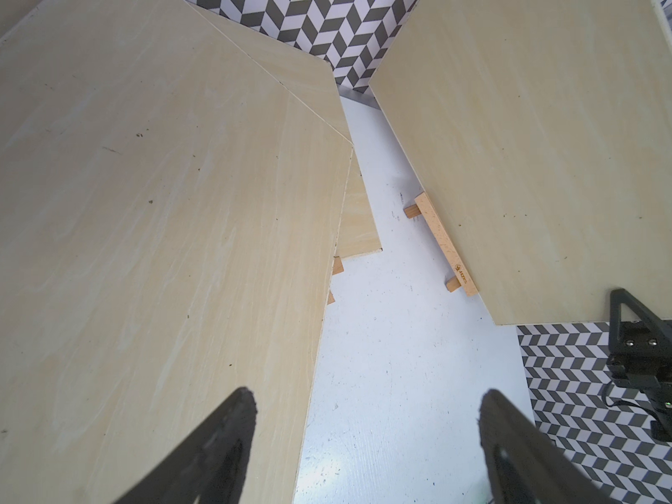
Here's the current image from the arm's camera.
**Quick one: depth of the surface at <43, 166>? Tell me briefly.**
About 21 centimetres.

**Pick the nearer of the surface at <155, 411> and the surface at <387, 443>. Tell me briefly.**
The surface at <155, 411> sits closer.

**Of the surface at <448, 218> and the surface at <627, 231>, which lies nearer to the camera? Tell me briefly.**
The surface at <627, 231> is nearer.

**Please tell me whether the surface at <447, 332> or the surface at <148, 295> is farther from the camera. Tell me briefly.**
My answer is the surface at <447, 332>.

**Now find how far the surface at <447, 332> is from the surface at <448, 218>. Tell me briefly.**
Estimated: 22 centimetres.

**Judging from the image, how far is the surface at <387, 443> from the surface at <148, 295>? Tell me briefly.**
Around 38 centimetres.

